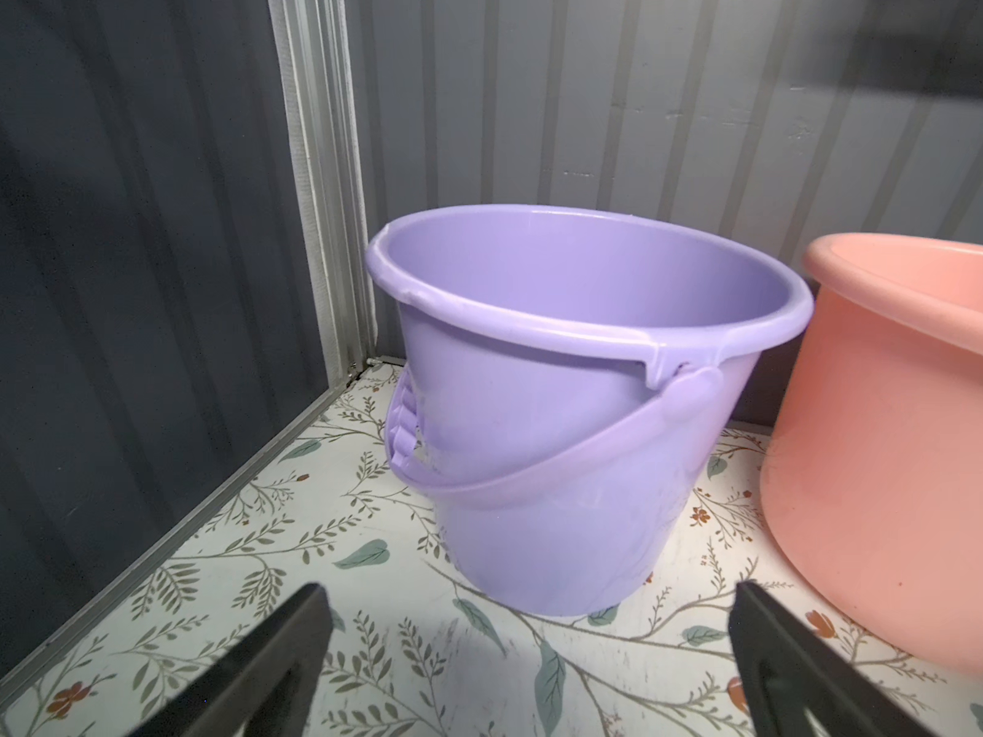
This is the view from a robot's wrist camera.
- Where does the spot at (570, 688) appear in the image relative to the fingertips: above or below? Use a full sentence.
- In the image, the spot at (570, 688) is below the fingertips.
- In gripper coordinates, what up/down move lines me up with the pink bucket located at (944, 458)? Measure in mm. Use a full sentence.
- The gripper's vertical error to the pink bucket located at (944, 458), expressed in its own frame, is 24 mm down.
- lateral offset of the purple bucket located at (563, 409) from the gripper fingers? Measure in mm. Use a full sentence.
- Taken left-right from the claw, the purple bucket located at (563, 409) is located 13 mm right.
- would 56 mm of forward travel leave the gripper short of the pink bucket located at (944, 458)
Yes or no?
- yes
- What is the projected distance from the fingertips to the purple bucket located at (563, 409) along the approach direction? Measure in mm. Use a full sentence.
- In the pointing direction, the distance still to close between the jaws and the purple bucket located at (563, 409) is 60 mm.
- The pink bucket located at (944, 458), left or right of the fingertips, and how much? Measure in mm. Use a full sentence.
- With respect to the gripper tips, the lateral displacement of the pink bucket located at (944, 458) is 179 mm right.
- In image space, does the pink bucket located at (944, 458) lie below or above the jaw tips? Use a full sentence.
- The pink bucket located at (944, 458) appears above the jaw tips in the shot.
